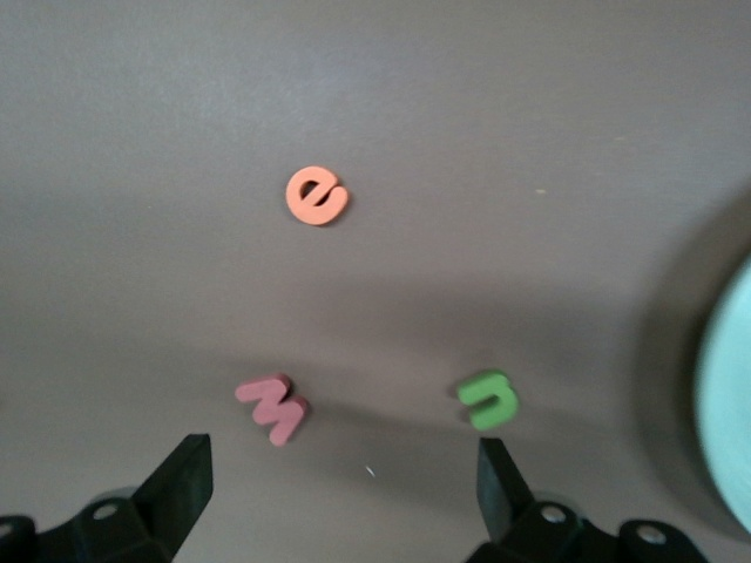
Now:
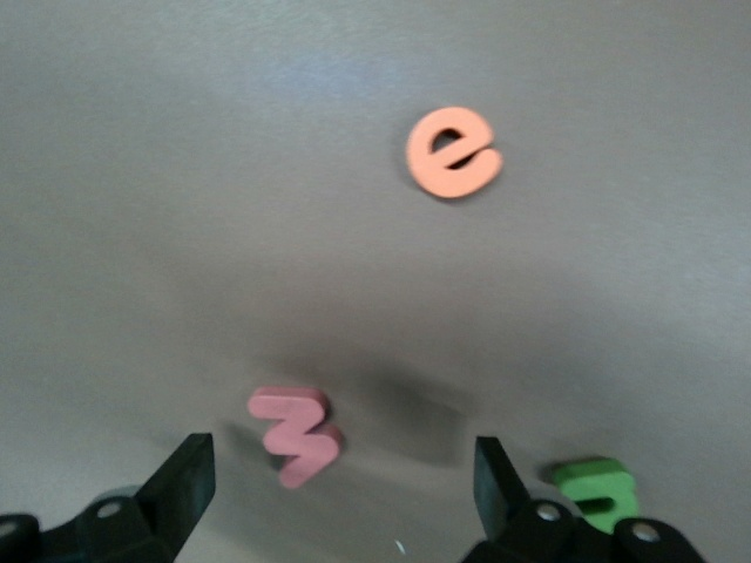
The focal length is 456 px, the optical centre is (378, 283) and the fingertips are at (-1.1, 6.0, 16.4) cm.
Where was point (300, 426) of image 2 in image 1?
[274, 400]
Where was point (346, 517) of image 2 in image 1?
[326, 457]
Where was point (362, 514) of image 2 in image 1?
[335, 452]
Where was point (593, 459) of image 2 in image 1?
[478, 372]
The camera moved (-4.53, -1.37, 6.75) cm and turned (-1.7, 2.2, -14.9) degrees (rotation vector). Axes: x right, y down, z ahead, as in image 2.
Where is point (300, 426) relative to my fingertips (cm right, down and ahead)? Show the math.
In image 1: (274, 400)
Lens distortion: small
With the camera's turn undone = (274, 400) rotated by (1.7, -2.2, 14.9) degrees = (231, 354)
Disparity in y = 354 - 426 = -72 px
Pixels from centre = 354 - 283 = 71 px
Depth = (focal length * move down - pixels from centre * move ahead) / disparity = (456 * (-1.37) - 71 * 6.75) / (-72) = (-624.72 - 479.25) / (-72) = -1103.97 / (-72) = 15.3 cm
Right of the camera = (x - centre x) * depth / focal length = (300 - 378) * 15.3 / 456 = -2.6 cm
Down from the camera = (y - centre y) * depth / focal length = (426 - 283) * 15.3 / 456 = 4.8 cm
Offset = (right, down, depth) - fingertips = (-2.6, 4.8, 15.3) - (-1.1, 6.0, 16.4) = (-1.5, -1.2, -1.1) cm
Would the fingertips close on that exact spot? maybe
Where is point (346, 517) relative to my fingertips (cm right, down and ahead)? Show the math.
In image 1: (326, 457)
Lens distortion: small
With the camera's turn undone = (326, 457) rotated by (1.7, -2.2, 14.9) degrees = (268, 422)
Disparity in y = 422 - 517 = -95 px
Pixels from centre = 422 - 283 = 139 px
Depth = (focal length * move down - pixels from centre * move ahead) / disparity = (456 * (-1.37) - 139 * 6.75) / (-95) = (-624.72 - 938.25) / (-95) = -1562.97 / (-95) = 16.5 cm
Right of the camera = (x - centre x) * depth / focal length = (346 - 378) * 16.5 / 456 = -1.2 cm
Down from the camera = (y - centre y) * depth / focal length = (517 - 283) * 16.5 / 456 = 8.5 cm
Offset = (right, down, depth) - fingertips = (-1.2, 8.5, 16.5) - (-1.1, 6.0, 16.4) = (-0.1, 2.5, 0.1) cm
Would the fingertips close on that exact spot? no
